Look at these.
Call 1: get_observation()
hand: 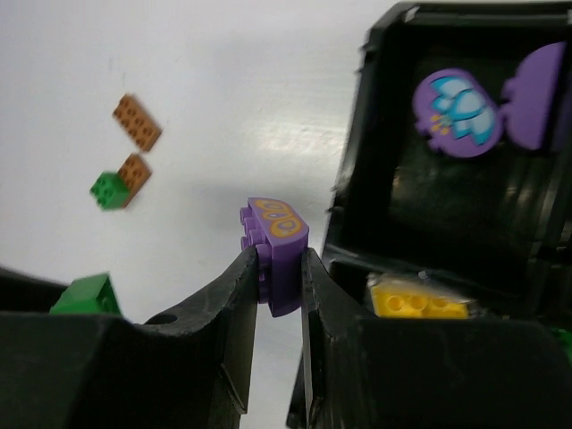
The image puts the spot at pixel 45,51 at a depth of 45.4 cm.
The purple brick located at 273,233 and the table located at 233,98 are 23.2 cm apart.
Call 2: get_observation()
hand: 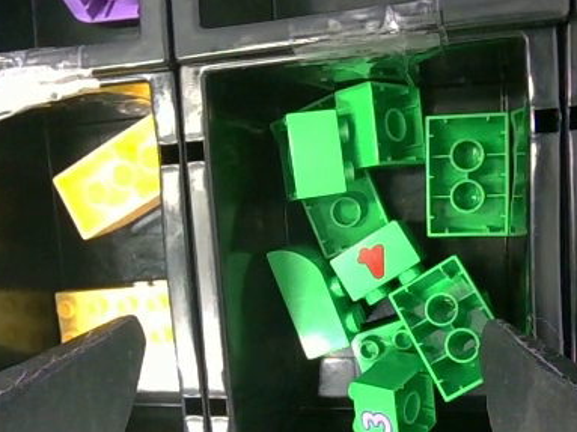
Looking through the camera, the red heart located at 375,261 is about 22.8 cm away.
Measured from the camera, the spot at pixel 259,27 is 18.6 cm away.
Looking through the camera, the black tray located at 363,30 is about 17.6 cm away.
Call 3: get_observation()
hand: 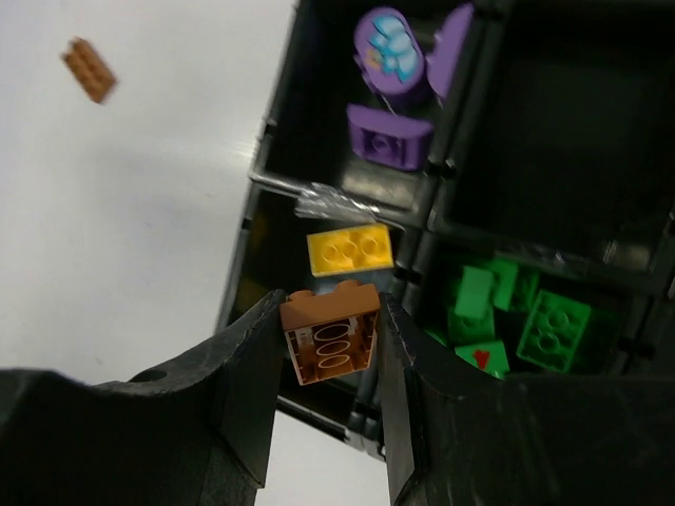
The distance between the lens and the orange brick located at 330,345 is 15.3 cm.
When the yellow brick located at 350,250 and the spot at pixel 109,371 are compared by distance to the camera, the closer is the yellow brick located at 350,250.
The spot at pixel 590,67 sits 27.3 cm from the camera.
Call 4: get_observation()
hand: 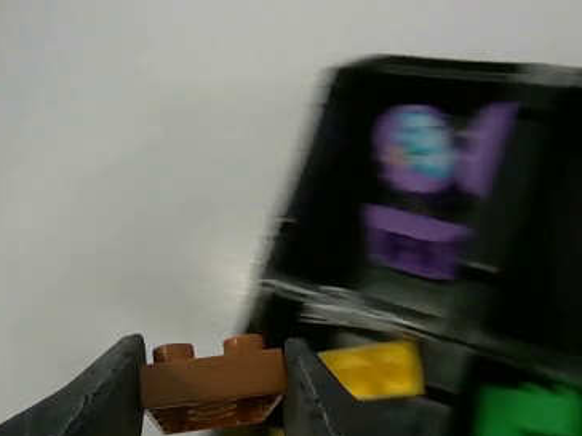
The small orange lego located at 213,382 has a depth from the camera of 13.0 cm.
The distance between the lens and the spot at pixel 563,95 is 36.8 cm.
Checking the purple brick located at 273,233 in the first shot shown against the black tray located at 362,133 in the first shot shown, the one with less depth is the purple brick.
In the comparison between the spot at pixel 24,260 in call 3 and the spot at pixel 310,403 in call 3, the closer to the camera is the spot at pixel 310,403 in call 3.
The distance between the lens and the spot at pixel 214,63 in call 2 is 19.3 cm.
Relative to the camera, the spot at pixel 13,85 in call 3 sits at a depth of 46.1 cm.
